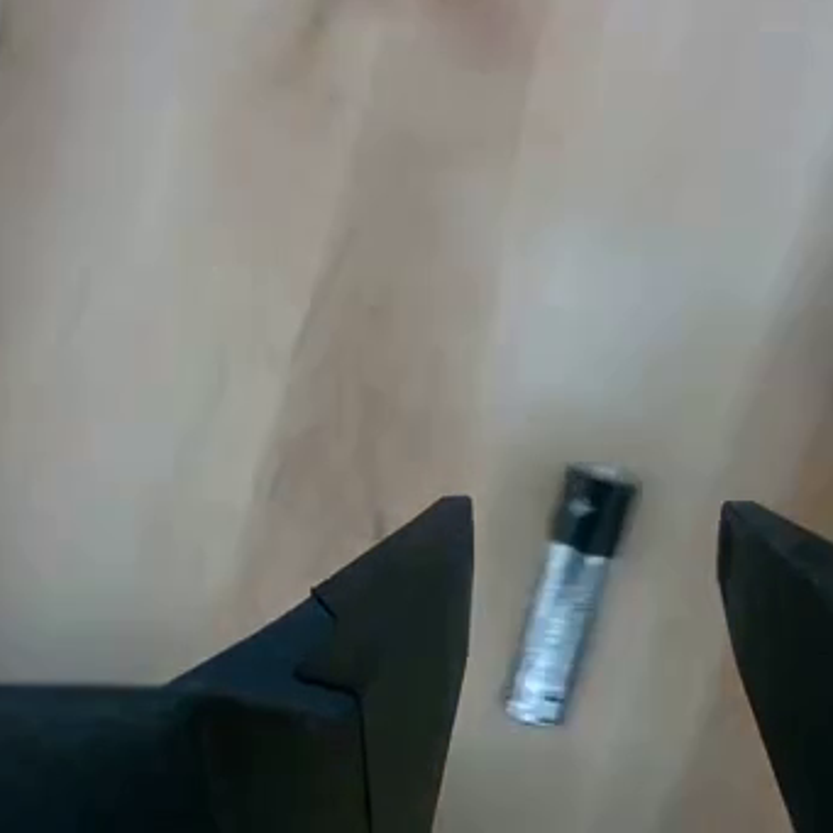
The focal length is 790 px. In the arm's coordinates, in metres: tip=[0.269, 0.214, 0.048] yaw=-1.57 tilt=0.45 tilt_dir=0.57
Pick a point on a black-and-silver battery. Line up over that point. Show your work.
Black-and-silver battery: at (599, 487)
Where the gripper would land: (647, 505)
Gap right in the picture ≈ -0.009 m
Gap up in the picture ≈ 0.003 m
Picture right, in the arm's axes = (cos(yaw), sin(yaw)) = (cos(-1.57), sin(-1.57)) = (0.001, -1.000)
Picture up, in the arm's axes = (-sin(yaw), cos(yaw)) = (1.000, 0.001)
Move = gap right · picture right + gap up · picture up = -0.009 · (0.001, -1.000) + 0.003 · (1.000, 0.001) = (0.003, 0.009) m
Goal = tip + move = (0.269, 0.214) + (0.003, 0.009) = (0.272, 0.223) m
Distance to move = √(0.003² + 0.009²) = 0.009 m
Lined up before the move (within 0.02 m)? 0.009 < 0.02, so yes
